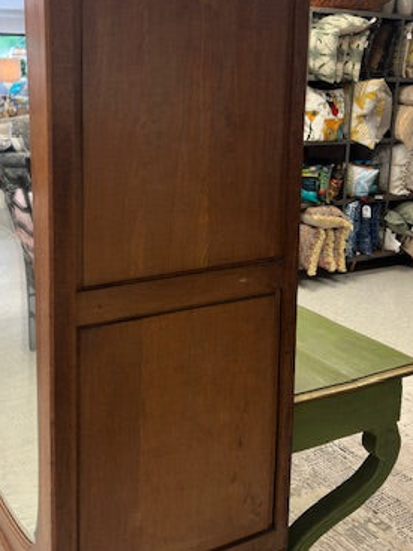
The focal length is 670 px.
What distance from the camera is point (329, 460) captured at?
3022 mm

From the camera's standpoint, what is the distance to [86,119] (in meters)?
1.11

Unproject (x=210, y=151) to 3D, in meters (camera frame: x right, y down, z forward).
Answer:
(0.01, -0.24, 1.27)

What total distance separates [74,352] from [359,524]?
178 cm

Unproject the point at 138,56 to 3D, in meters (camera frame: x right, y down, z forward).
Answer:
(-0.12, -0.38, 1.13)

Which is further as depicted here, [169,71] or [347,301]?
[347,301]

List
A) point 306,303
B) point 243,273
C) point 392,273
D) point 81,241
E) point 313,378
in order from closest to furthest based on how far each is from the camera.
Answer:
point 81,241 < point 243,273 < point 313,378 < point 306,303 < point 392,273

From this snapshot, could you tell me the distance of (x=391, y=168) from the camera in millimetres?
5522

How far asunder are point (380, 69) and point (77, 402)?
4756mm

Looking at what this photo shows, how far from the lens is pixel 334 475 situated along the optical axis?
9.56ft

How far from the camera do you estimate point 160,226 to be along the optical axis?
126 cm

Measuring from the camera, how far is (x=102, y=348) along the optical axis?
49.4 inches

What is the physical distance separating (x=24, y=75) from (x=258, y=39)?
17.7 inches

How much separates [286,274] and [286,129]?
0.31 metres

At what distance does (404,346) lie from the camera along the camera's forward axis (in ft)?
13.6

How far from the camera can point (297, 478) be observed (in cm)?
285

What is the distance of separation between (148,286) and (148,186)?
0.62 ft

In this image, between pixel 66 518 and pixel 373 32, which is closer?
pixel 66 518

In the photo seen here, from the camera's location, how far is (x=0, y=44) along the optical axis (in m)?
1.55

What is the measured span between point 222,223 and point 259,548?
2.55ft

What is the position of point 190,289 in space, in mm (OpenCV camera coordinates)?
(-32, 26, 1324)

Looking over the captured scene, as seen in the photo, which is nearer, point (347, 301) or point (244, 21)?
point (244, 21)

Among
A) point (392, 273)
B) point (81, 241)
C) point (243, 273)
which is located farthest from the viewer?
point (392, 273)
